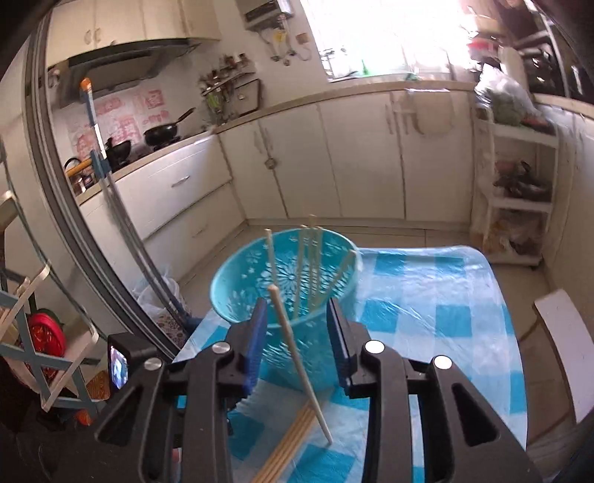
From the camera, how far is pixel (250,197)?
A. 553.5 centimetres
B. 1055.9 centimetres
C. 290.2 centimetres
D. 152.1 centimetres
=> D
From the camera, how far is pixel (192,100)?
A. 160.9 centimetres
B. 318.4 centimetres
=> A
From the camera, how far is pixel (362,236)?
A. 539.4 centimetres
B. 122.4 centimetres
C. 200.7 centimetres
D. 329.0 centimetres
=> B
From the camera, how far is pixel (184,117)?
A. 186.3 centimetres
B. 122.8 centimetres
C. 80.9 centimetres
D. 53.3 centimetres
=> B
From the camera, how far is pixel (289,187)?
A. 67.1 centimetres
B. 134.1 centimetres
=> B
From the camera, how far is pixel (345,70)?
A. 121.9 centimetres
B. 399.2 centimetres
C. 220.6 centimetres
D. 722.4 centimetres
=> A
